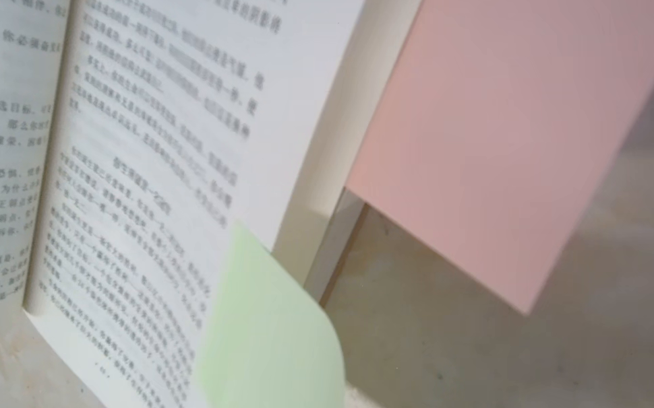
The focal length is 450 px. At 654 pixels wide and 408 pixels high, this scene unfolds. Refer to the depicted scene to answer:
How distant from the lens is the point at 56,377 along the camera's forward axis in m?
0.210

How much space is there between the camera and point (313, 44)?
10.7cm

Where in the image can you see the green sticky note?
[274,371]

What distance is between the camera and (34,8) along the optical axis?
14.8cm

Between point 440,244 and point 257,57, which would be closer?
point 440,244

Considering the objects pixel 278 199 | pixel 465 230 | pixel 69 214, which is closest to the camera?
pixel 465 230

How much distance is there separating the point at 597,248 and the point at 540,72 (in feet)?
0.117

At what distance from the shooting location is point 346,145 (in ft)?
0.354

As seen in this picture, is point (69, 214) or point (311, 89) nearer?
point (311, 89)

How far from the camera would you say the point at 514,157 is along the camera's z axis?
8.9 cm

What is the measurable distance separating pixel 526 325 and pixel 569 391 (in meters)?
0.016

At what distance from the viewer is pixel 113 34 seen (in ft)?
0.494

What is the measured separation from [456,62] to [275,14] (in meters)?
0.045

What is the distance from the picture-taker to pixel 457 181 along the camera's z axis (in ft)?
0.310

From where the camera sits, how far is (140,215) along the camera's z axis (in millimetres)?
151

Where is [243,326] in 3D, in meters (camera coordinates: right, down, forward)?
(-0.022, 0.030, 0.116)

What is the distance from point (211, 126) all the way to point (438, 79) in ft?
0.207

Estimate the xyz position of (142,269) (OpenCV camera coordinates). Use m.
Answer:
(-0.064, 0.022, 0.152)
